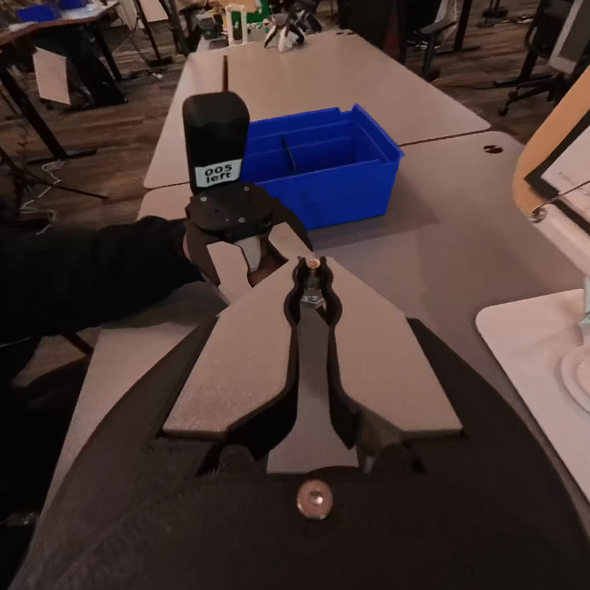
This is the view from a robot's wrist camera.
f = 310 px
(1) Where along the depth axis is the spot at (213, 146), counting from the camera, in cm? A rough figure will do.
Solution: 23
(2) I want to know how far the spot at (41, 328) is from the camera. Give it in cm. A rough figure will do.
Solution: 41
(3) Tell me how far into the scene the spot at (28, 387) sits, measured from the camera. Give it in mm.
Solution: 573
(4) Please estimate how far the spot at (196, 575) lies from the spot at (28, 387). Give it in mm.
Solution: 706
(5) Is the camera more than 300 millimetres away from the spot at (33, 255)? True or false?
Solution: true
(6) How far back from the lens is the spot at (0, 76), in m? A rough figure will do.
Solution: 2.26
